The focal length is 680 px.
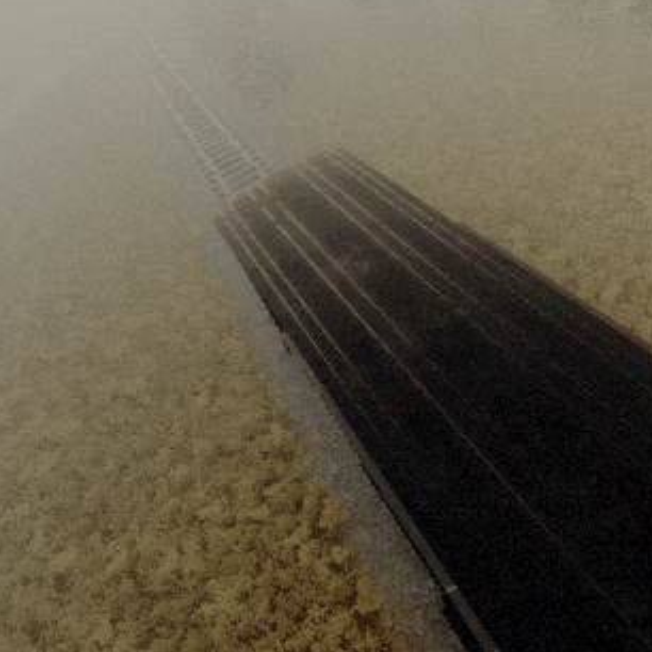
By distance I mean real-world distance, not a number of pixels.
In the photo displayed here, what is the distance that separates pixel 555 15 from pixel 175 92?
2475 centimetres

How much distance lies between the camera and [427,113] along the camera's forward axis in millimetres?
28427

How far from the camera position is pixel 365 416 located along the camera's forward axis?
919cm

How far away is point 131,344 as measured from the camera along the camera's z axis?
23660 mm

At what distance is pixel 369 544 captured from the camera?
45.6 feet

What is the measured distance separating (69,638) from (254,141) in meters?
22.5

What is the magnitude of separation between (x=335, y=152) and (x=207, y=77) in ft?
108

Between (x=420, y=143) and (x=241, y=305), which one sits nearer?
(x=241, y=305)

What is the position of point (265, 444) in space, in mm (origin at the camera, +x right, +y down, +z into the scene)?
(-1353, 2758, 17355)

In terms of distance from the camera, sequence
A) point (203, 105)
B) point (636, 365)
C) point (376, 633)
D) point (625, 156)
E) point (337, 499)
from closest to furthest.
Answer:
point (636, 365), point (376, 633), point (337, 499), point (625, 156), point (203, 105)

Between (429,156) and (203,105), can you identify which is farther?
(203,105)

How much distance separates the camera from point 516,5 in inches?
1340

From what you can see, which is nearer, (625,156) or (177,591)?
(177,591)

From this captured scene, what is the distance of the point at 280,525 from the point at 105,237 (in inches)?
810

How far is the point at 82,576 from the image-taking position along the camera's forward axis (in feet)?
56.1

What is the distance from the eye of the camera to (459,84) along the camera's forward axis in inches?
1165

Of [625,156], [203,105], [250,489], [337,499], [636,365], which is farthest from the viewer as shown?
[203,105]

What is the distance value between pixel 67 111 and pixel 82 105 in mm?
1175
